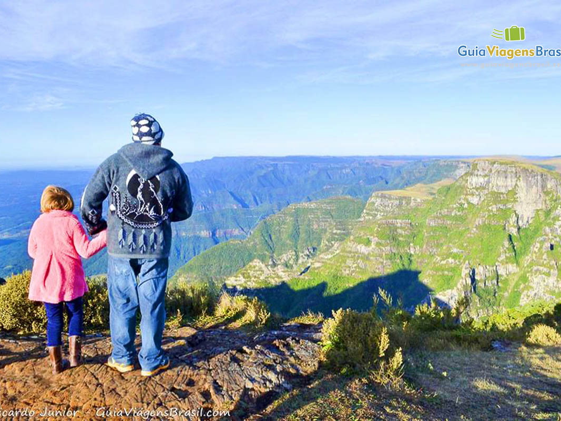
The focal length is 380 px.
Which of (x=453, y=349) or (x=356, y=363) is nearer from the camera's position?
(x=356, y=363)

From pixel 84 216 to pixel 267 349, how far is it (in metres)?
2.96

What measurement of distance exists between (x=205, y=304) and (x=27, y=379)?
457 cm

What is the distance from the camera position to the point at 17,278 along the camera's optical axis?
6.56 metres

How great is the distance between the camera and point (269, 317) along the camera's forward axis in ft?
27.1

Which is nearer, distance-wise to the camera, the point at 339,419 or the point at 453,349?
the point at 339,419

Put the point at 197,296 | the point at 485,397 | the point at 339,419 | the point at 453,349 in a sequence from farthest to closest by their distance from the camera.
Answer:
1. the point at 197,296
2. the point at 453,349
3. the point at 485,397
4. the point at 339,419

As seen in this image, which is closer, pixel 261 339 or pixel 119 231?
pixel 119 231

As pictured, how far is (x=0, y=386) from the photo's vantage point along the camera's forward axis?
3955mm

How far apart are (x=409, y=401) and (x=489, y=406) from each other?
1.03 meters

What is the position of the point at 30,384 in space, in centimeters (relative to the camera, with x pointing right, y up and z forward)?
(-262, -183, 399)

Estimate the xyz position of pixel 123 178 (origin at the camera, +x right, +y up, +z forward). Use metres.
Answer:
(-1.64, 0.34, 3.96)

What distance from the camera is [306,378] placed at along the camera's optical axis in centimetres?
487

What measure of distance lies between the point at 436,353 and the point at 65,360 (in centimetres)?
592

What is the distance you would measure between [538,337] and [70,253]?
9165mm

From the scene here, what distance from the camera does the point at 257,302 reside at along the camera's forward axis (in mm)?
8509

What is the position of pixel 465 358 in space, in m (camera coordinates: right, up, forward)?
(3.31, -2.64, 6.69)

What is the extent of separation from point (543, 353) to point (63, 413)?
7.98 m

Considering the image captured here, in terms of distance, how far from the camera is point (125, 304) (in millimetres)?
4212

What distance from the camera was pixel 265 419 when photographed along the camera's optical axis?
12.5 ft

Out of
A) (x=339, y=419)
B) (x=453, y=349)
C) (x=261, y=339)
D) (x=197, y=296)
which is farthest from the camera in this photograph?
(x=197, y=296)

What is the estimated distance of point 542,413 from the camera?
4368 mm

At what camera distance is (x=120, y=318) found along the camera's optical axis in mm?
4228
